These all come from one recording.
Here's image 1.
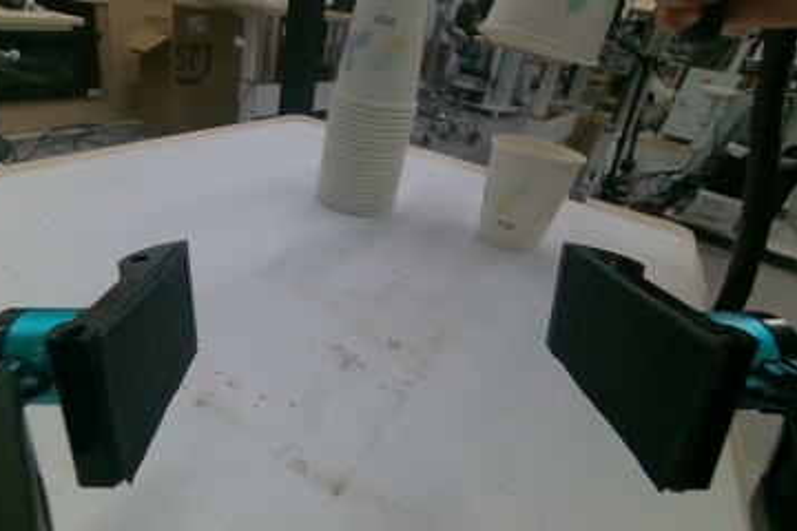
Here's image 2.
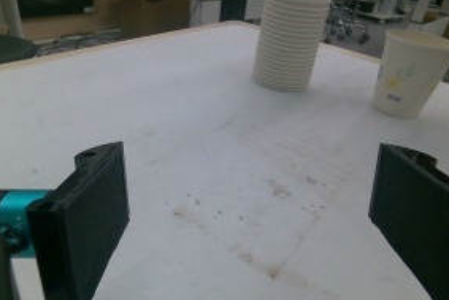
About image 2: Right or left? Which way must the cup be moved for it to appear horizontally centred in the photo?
left
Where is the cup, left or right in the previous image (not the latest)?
right
